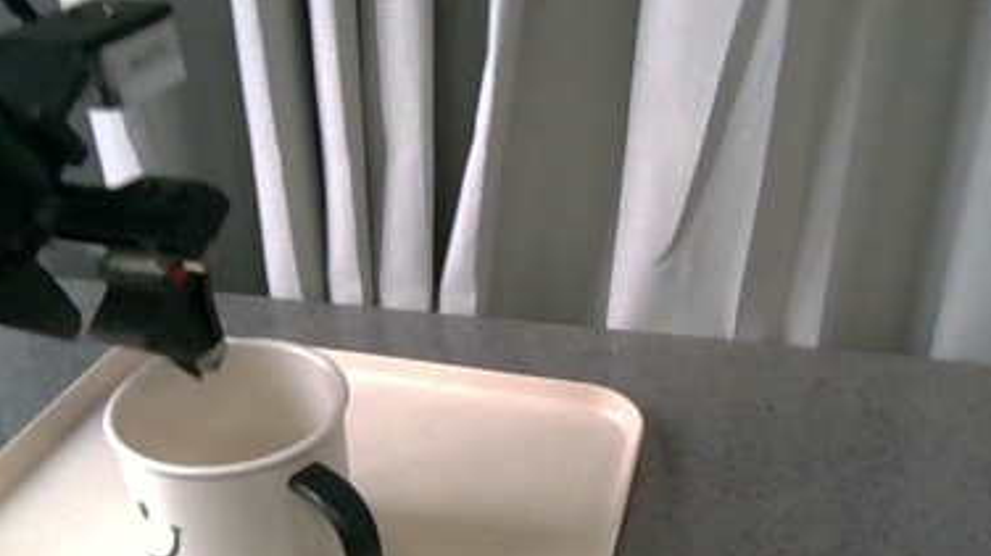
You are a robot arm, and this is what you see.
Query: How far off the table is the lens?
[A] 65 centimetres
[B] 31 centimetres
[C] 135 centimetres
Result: B
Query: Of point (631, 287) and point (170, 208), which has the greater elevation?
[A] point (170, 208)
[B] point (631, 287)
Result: A
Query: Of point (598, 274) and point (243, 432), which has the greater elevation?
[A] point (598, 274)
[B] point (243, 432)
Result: B
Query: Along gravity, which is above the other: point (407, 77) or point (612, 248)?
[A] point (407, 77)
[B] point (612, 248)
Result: A
